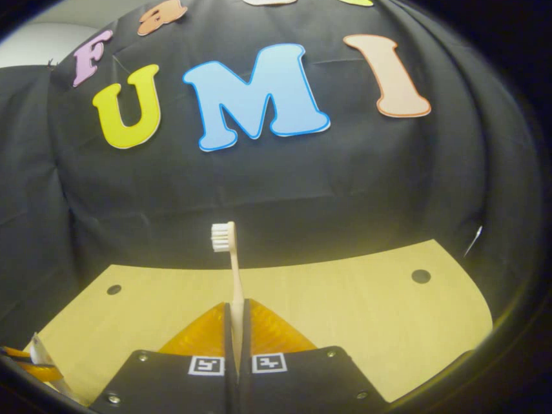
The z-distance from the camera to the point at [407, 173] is 0.48 meters.
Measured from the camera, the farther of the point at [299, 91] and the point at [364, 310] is the point at [299, 91].
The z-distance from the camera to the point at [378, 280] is 0.43 meters.
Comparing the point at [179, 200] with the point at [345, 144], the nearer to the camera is the point at [345, 144].
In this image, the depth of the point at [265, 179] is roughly 0.53 meters.
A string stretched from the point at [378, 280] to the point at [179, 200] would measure 0.60 meters.
